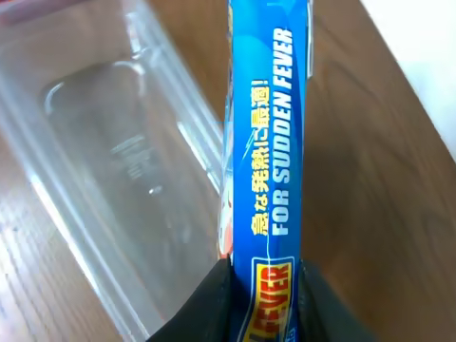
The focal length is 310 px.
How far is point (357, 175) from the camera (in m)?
0.390
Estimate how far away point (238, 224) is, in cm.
8.1
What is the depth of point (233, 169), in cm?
8.3
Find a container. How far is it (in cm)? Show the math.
Position in the image: (99, 109)
Opposite edges: (35, 188), (198, 91)
Size in the image = √((198 − 35)² + (188 − 91)²) = 190 px
Real size ≈ 18.8 cm
Distance = focal length × real size / size in the image = 310 × 18.8 / 190 = 30.7 cm
